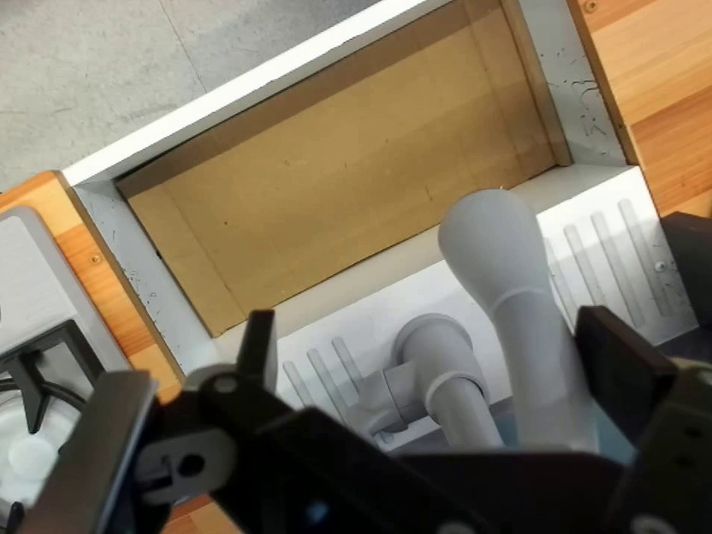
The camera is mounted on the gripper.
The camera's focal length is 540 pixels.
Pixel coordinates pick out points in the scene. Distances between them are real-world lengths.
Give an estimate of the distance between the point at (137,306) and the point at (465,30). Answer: 304 millimetres
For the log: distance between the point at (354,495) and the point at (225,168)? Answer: 365 millimetres
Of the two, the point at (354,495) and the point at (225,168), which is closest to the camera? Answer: the point at (354,495)
